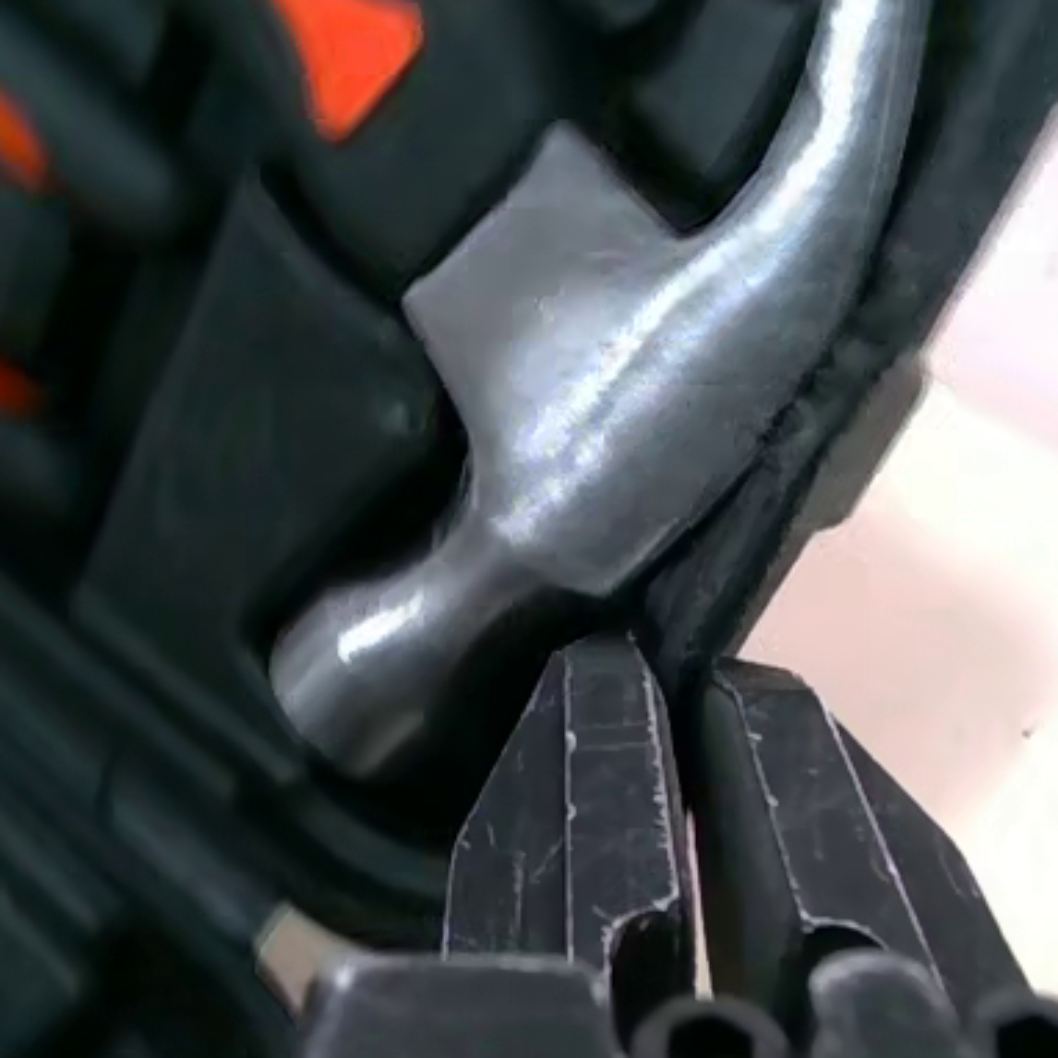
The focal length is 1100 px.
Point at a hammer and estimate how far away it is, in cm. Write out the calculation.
Pixel: (657, 378)
Edge pixels: (471, 231), (739, 471)
Size in the image = sqrt((739 - 471)**2 + (471 - 231)**2) = 360 px
Physical size ~ 3.4 cm
Distance = focal length * physical size / size in the image = 1100 * 3.4 / 360 = 10.4 cm
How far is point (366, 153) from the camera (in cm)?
10.2
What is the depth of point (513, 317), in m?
0.101
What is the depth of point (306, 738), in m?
0.117
